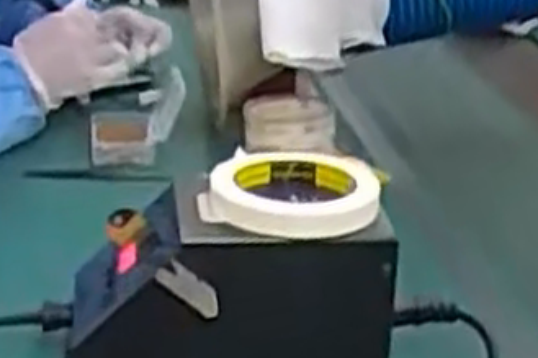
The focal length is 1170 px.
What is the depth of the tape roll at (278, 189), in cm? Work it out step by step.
Endpoints: (197, 196), (380, 202)
Real size ≈ 11.1 cm
Size in pixels = √((380 − 197)² + (202 − 196)²) = 183 px
Depth = focal length × real size / size in pixels = 1170 × 11.1 / 183 = 71.0 cm
